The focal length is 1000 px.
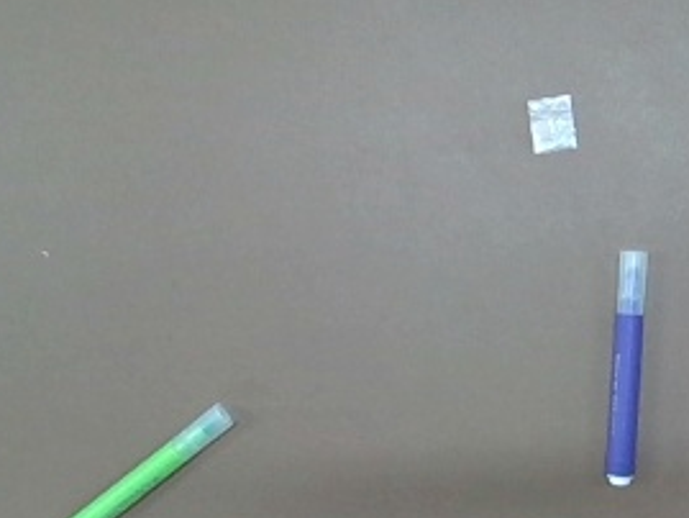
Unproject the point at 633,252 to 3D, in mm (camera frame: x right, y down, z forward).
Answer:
(161, -4, 540)

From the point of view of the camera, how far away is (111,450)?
609 millimetres

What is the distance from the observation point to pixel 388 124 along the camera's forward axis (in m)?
0.572

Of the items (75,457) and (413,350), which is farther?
(75,457)

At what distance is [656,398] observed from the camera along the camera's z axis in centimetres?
53.6

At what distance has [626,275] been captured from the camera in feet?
1.772

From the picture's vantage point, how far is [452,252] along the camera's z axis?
56.3 cm

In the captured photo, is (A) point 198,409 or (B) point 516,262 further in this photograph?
(A) point 198,409

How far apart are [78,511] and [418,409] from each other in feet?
0.707

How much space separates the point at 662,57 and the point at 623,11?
3.3cm

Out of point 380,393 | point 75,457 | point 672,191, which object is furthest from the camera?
point 75,457

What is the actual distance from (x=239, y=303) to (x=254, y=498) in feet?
0.376

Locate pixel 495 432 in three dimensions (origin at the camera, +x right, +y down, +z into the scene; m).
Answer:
(0.086, 0.099, 0.557)

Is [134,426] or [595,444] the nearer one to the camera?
[595,444]

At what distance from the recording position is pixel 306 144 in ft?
1.910

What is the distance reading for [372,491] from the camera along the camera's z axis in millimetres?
573

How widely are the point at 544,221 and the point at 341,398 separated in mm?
154

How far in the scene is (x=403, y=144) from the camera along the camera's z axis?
1.868 feet

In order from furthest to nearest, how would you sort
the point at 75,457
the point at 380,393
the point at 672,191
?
the point at 75,457, the point at 380,393, the point at 672,191

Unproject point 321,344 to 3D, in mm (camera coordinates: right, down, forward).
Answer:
(-12, 50, 580)

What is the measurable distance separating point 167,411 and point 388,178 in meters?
0.188

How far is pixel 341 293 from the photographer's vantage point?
0.577 m

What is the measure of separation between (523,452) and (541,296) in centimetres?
9.0
